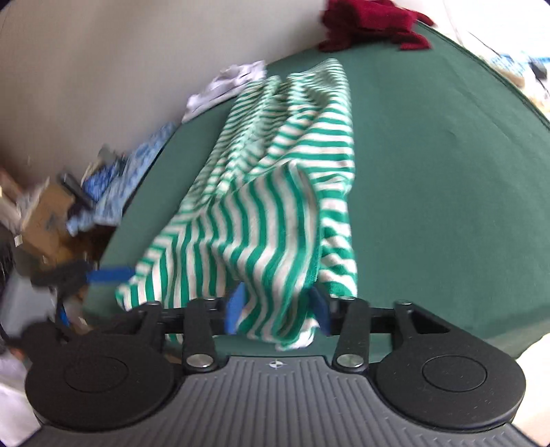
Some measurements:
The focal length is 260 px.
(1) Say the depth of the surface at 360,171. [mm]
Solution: 259 mm.
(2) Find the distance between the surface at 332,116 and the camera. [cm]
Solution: 29.2 cm.
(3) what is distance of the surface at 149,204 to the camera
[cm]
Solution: 48.1 cm.
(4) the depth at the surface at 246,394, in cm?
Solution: 4.5 cm.
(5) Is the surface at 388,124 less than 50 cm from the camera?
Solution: Yes.
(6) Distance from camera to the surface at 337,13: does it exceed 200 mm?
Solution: Yes.
